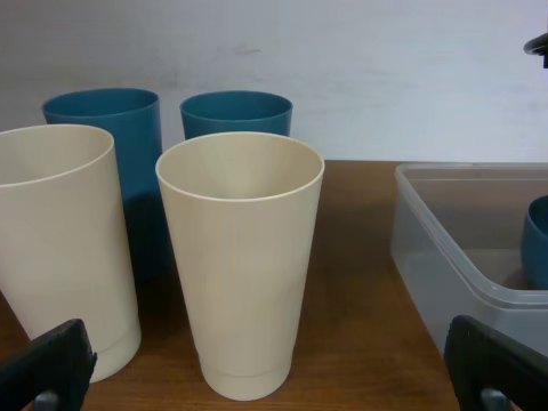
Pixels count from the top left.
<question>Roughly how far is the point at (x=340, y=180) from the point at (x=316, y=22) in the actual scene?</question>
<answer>23.3 cm.</answer>
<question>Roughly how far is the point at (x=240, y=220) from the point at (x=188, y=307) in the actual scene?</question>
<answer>8.7 cm.</answer>
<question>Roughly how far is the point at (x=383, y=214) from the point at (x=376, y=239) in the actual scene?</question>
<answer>6.1 cm.</answer>
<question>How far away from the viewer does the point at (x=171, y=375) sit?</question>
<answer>27.5 cm.</answer>
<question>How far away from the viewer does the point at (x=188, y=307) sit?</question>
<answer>22.7 cm.</answer>
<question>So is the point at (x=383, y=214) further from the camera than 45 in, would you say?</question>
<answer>No.</answer>
